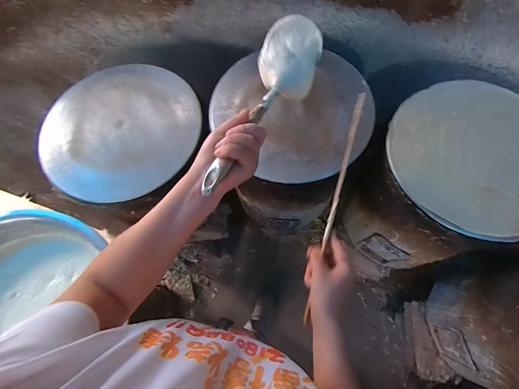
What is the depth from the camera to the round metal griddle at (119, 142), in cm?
65.4
